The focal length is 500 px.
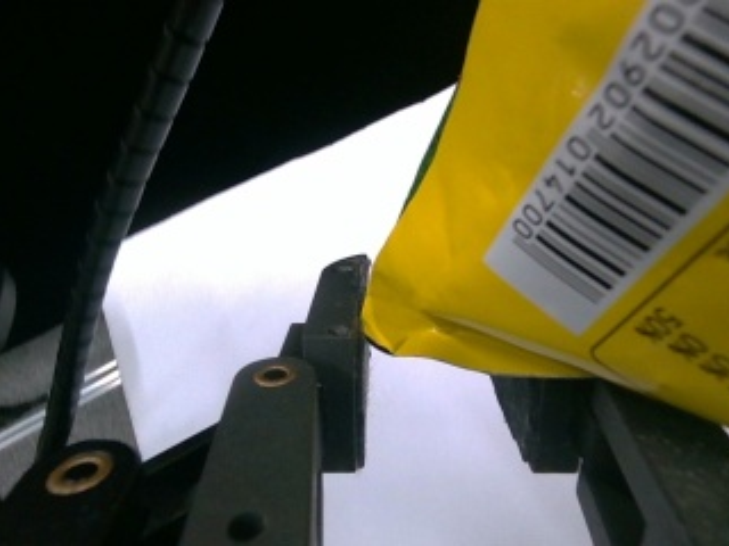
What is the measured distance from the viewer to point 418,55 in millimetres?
933

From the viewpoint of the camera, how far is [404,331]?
0.074 metres

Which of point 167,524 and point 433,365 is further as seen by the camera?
point 433,365

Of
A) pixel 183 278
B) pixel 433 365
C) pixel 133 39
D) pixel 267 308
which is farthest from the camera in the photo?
pixel 133 39

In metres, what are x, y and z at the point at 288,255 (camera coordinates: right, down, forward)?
(-0.052, -0.012, 0.347)

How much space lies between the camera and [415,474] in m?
0.219

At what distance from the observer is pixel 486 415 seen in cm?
23.1

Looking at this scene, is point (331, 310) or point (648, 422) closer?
point (648, 422)

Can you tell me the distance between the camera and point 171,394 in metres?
0.285

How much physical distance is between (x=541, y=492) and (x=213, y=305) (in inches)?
8.86

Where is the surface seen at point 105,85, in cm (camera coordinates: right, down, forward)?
(-44.2, -32.2, 86.6)

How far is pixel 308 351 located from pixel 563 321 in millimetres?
39

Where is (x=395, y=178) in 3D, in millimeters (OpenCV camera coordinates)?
(24, -74, 387)

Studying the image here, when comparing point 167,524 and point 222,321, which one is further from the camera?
point 222,321

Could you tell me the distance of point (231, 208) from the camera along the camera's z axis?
406 mm

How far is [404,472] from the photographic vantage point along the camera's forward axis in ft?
0.726

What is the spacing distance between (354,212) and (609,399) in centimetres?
30.8

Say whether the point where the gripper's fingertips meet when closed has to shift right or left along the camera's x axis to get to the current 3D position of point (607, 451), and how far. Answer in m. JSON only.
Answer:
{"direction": "right", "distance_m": 0.021}

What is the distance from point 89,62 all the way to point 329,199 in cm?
68.4

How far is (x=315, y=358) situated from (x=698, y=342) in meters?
0.054

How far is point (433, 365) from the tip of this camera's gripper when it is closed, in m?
0.152

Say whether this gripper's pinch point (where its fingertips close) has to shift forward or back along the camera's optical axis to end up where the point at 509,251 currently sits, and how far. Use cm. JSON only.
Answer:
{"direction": "back", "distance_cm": 5.3}

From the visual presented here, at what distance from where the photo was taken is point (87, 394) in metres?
1.245

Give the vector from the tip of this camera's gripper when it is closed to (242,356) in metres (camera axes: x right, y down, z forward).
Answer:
(-0.085, 0.042, 0.180)

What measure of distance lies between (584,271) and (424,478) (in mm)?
186

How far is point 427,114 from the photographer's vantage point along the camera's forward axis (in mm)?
448

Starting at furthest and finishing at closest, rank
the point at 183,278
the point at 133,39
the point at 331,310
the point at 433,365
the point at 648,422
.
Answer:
the point at 133,39 > the point at 183,278 > the point at 433,365 > the point at 331,310 > the point at 648,422
